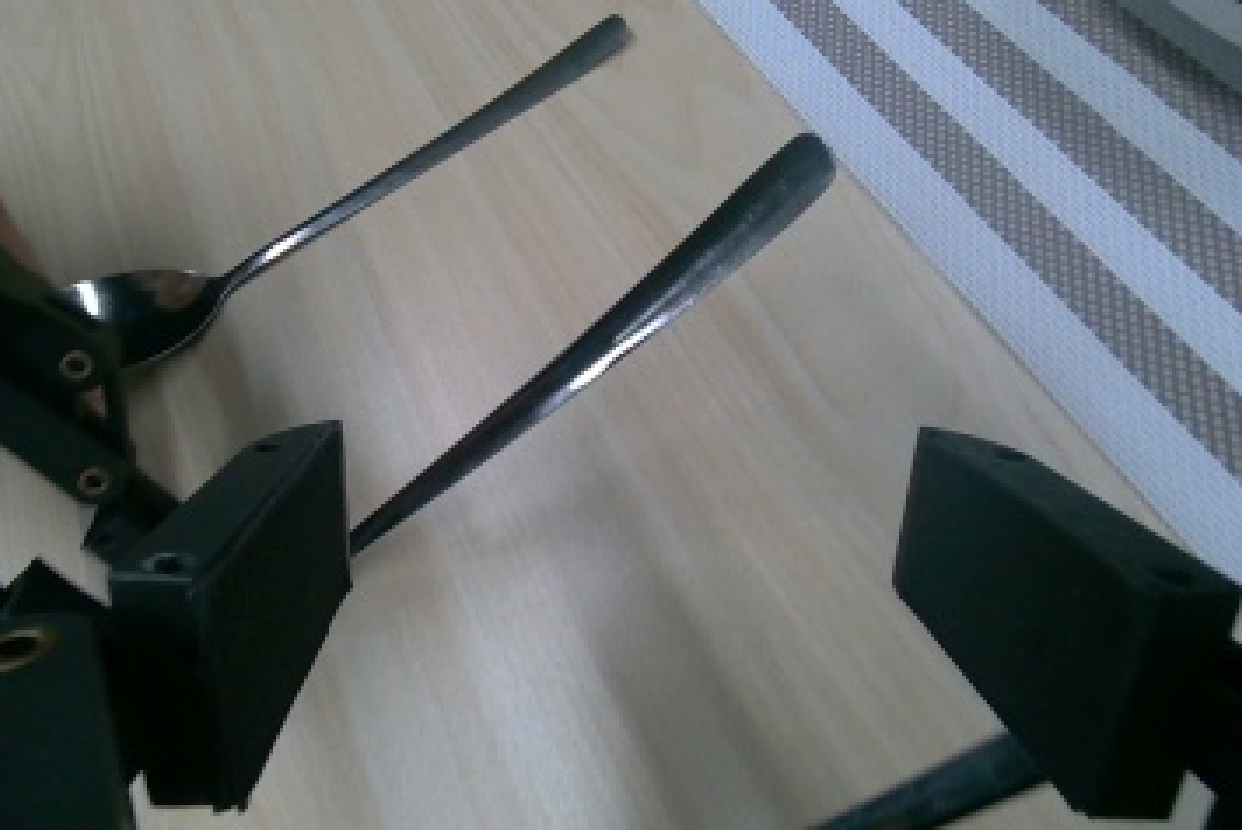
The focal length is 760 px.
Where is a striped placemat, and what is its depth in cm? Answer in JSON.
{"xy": [1072, 166], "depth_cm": 16.2}
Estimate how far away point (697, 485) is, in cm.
16.2
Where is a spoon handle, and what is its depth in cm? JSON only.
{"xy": [603, 40], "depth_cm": 20.8}
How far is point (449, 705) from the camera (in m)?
0.161
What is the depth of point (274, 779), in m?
0.166
